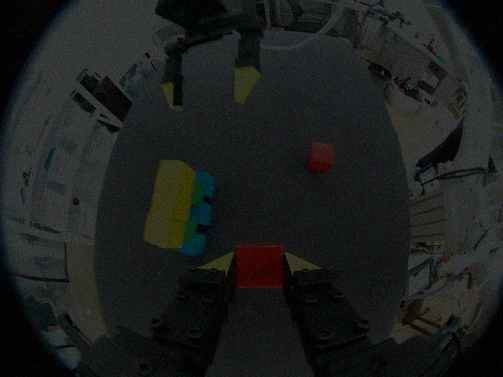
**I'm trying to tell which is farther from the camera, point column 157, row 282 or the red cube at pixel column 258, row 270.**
Point column 157, row 282.

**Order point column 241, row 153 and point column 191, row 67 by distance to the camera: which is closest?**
Point column 241, row 153.

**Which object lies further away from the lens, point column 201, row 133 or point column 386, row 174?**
Point column 201, row 133.

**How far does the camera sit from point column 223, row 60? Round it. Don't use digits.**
Thirty-four centimetres.

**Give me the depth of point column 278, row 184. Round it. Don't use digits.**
Twenty-three centimetres.

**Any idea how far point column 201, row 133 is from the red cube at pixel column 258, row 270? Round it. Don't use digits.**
Twenty-six centimetres.

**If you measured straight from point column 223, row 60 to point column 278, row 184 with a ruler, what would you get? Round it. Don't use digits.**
Thirty-eight centimetres.

